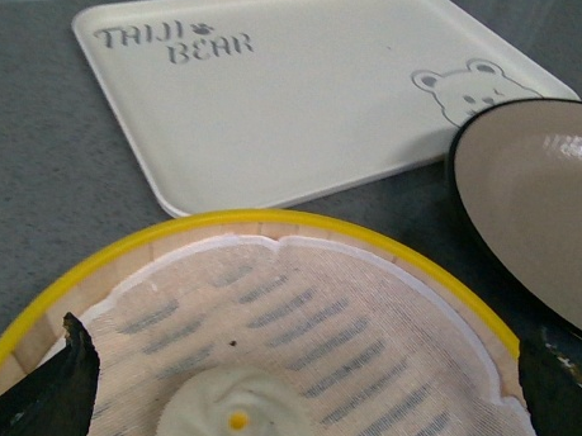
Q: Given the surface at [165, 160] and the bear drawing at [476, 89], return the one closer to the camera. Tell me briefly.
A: It looks like the surface at [165, 160] is nearer.
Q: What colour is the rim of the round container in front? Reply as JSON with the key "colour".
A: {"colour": "yellow"}
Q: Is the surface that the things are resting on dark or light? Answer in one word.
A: Dark
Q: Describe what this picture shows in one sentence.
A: A pale bun sits on a cloth in a round, steamer-like container, with a cream tray decorated with a bear and part of a dark-rimmed dish behind it.
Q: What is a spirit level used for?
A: Checking whether a surface is level
